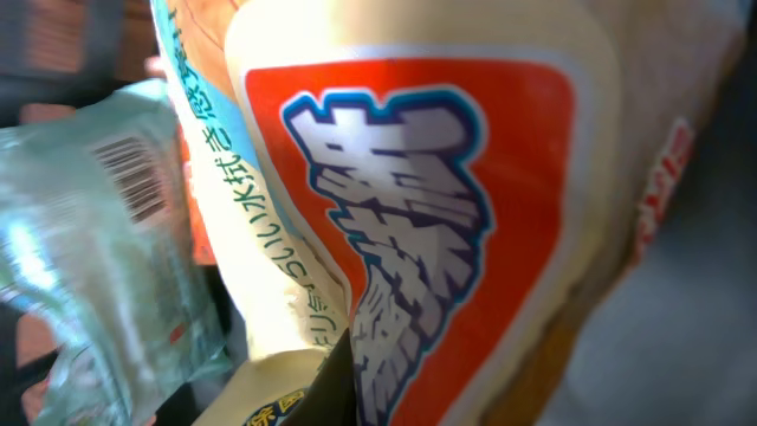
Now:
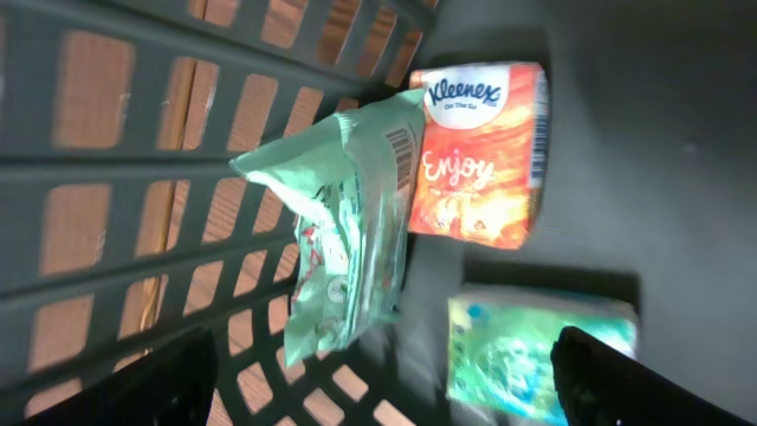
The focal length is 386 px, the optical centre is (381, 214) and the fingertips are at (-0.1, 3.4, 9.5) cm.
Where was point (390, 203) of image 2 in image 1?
[127, 241]
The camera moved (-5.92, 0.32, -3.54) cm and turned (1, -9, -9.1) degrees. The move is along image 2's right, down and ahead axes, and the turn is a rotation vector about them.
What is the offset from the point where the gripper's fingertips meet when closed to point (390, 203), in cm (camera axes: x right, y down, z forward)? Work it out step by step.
Same point in image 1: (127, 241)
Lens distortion: small
Corrected for the turn = (127, 241) rotated by (-1, 9, 9.1) degrees = (205, 213)
Disparity in x = 205 - 390 = -185 px
Pixels from centre = 205 - 381 = -176 px
Depth = (focal length * move right - pixels from centre * move ahead) / disparity = (386 * (-5.92) - (-176) * (-3.54)) / (-185) = (-2285.12 - 623.04) / (-185) = -2908.16 / (-185) = 15.7 cm
Right of the camera = (x - centre x) * depth / focal length = (390 - 381) * 15.7 / 386 = 0.4 cm
Down from the camera = (y - centre y) * depth / focal length = (203 - 214) * 15.7 / 386 = -0.4 cm
Offset = (right, down, depth) - fingertips = (0.4, -0.4, 15.7) - (-0.1, 3.4, 9.5) = (0.5, -3.8, 6.2) cm
Between the fingers? no
